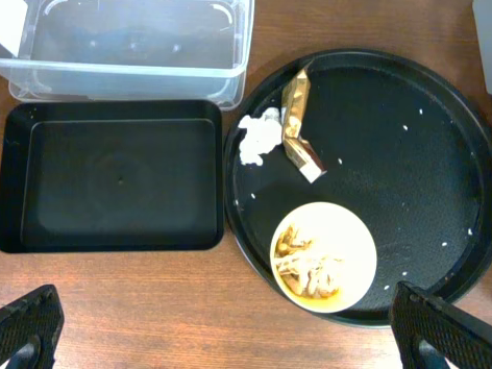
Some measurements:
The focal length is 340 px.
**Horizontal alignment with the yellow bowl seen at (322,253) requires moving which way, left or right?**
right

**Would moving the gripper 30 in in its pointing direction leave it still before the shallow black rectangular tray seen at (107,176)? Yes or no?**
no

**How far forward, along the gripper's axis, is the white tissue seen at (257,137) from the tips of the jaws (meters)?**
The white tissue seen at (257,137) is 0.347 m ahead.

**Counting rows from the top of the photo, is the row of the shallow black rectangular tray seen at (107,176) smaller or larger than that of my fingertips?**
The row number is smaller for the shallow black rectangular tray seen at (107,176).

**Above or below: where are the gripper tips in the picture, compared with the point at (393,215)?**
The gripper tips appear below the point at (393,215) in the picture.

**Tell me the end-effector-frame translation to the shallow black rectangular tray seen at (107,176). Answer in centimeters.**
Measured from the fingertips in the gripper frame, the shallow black rectangular tray seen at (107,176) lies 15.9 cm left, 11.6 cm down and 33.1 cm forward.

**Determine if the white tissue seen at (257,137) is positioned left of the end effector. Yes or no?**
no

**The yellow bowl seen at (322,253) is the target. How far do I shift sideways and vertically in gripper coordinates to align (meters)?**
To line the gripper up with the yellow bowl seen at (322,253) in its own frame, it should move 0.115 m right and 0.189 m down.

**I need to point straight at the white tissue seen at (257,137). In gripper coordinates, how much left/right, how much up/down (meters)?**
In the gripper frame, pointing the fingers straight at the white tissue seen at (257,137) calls for a shift of 0.037 m right and 0.067 m down.

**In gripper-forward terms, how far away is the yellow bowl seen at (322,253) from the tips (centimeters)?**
Roughly 26.3 cm.

